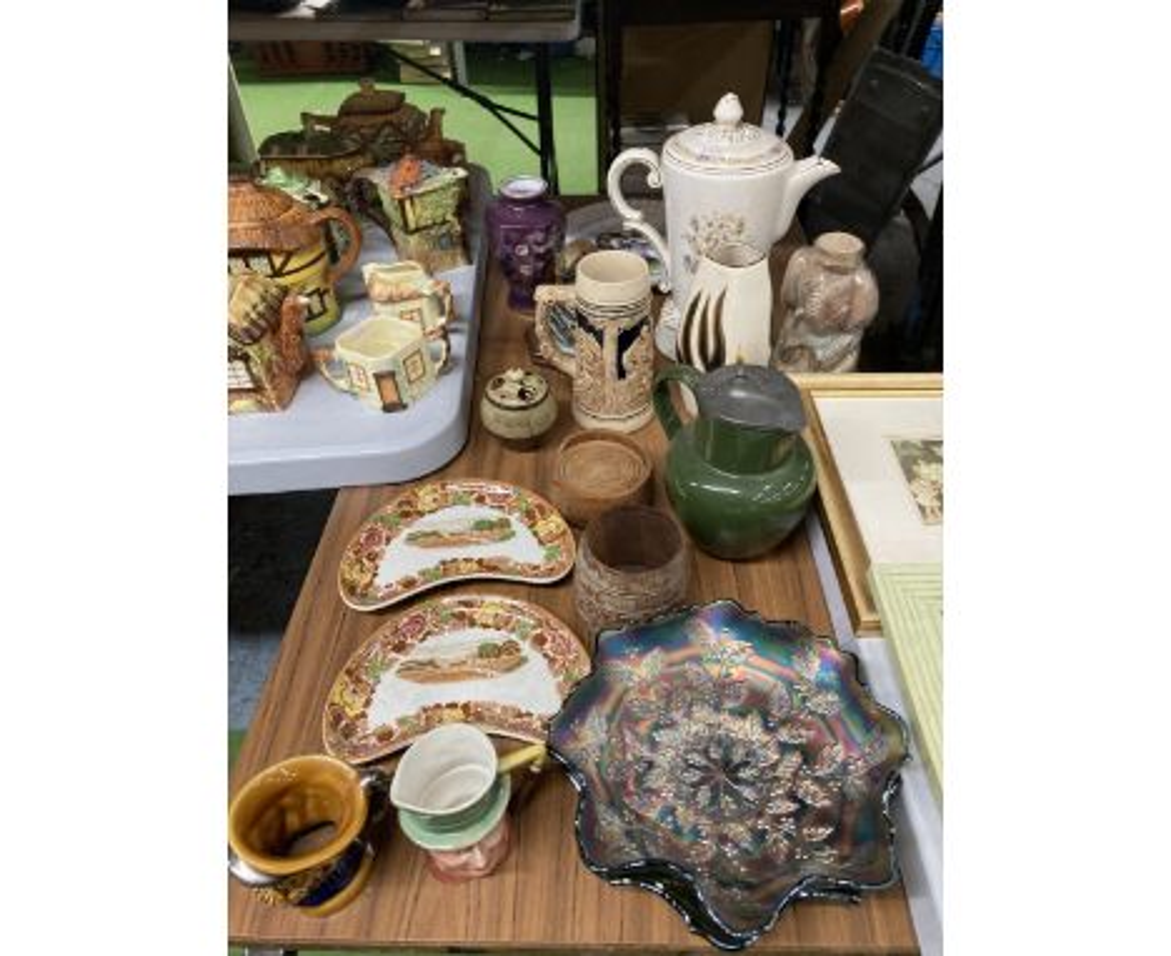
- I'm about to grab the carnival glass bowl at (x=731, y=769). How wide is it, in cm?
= 23.4
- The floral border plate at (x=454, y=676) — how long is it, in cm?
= 18.8
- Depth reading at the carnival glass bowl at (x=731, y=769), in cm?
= 71.3
